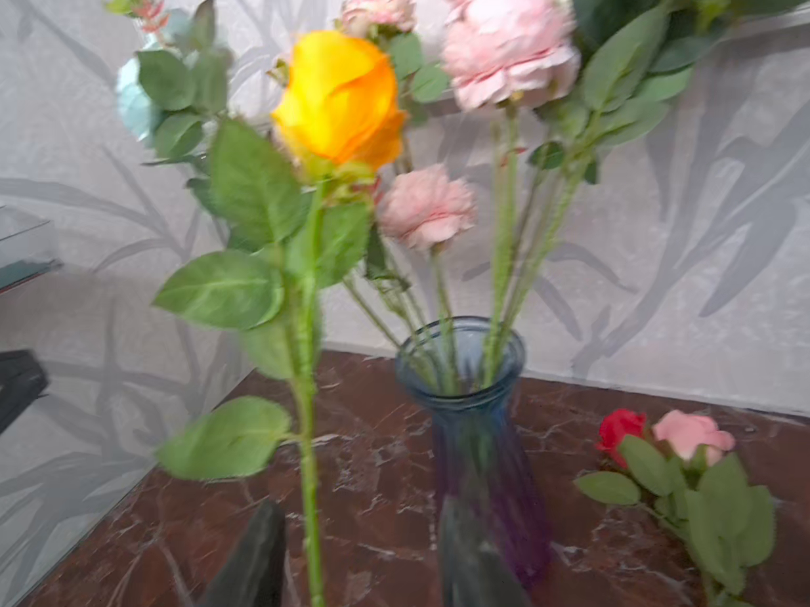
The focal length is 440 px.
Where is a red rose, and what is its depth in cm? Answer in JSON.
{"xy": [625, 422], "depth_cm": 46.4}
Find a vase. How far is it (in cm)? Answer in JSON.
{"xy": [486, 480], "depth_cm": 35.5}
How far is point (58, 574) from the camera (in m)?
0.55
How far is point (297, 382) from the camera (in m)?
0.19
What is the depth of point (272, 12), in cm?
62.2
